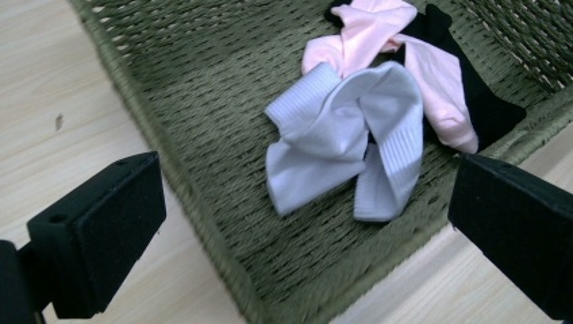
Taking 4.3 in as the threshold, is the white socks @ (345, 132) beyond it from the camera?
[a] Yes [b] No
[a]
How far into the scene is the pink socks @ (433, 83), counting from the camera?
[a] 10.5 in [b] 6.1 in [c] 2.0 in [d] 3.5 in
[a]
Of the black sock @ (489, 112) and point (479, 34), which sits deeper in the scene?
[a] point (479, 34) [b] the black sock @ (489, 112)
[a]
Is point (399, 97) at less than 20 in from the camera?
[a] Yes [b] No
[a]
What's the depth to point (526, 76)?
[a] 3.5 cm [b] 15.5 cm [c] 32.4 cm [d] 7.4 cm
[c]
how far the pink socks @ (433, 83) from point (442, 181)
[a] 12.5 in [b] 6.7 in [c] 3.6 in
[c]
